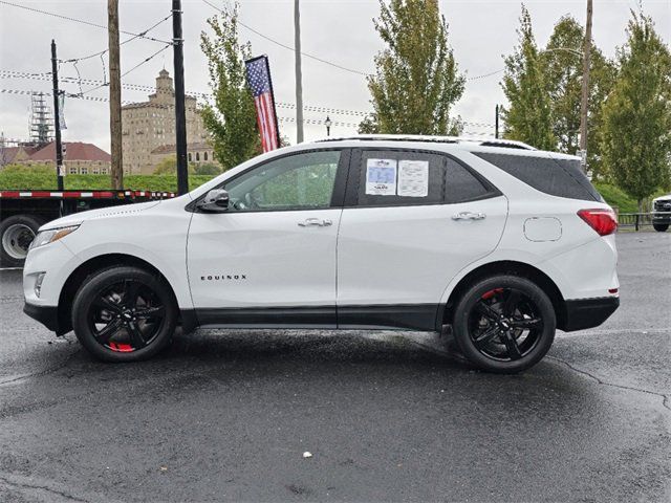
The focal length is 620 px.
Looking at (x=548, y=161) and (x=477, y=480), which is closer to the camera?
(x=477, y=480)

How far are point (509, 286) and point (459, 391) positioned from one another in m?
0.88

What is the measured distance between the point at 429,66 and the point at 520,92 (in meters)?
5.88

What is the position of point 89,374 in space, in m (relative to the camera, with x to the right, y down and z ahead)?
(-1.86, 0.93, 4.72)

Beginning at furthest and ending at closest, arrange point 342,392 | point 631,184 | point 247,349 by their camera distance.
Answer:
point 631,184
point 247,349
point 342,392

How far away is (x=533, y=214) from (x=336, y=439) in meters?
2.31

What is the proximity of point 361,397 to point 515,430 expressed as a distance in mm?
1051

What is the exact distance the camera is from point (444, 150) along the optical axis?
488 centimetres

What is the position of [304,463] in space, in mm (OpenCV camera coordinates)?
(-160, 1101, 3230)

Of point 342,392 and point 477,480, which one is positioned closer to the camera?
point 477,480

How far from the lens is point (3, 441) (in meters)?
3.50

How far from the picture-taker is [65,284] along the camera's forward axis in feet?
16.2

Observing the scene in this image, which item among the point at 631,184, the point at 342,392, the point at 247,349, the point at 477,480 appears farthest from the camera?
the point at 631,184

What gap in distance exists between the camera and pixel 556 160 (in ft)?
16.0

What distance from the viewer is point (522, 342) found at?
192 inches

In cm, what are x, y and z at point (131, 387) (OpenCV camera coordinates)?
(-145, 96, 442)

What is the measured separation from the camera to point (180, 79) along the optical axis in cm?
1524

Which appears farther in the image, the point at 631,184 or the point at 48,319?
the point at 631,184

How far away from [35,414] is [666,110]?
27370 mm

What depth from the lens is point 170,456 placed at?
3303mm

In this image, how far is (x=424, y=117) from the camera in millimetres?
18859

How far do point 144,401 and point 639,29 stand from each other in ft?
89.4

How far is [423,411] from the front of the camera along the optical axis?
3979 mm
